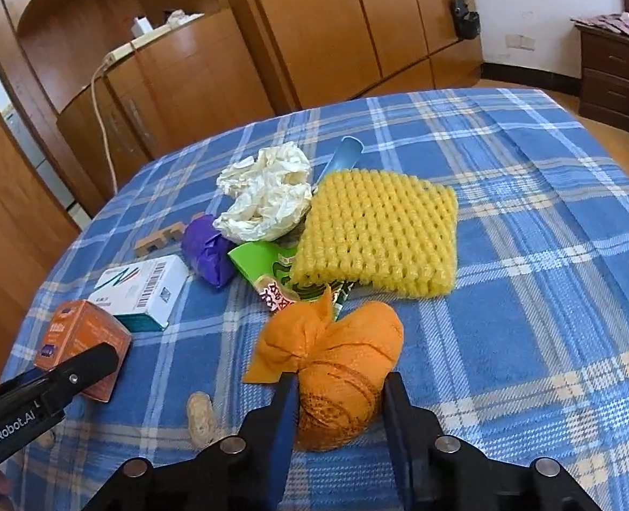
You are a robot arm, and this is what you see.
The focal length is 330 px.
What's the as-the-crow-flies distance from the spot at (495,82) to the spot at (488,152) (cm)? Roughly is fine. Roughly 203 centimetres.
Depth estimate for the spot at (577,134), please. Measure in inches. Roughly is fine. The camera is 8 inches from the spot at (577,134).
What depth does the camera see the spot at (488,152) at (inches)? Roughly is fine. Looks like 9 inches.
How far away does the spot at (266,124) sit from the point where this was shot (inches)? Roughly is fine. Roughly 15 inches.
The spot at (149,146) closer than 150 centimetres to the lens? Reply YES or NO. YES
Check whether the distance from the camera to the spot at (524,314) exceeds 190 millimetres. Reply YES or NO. NO
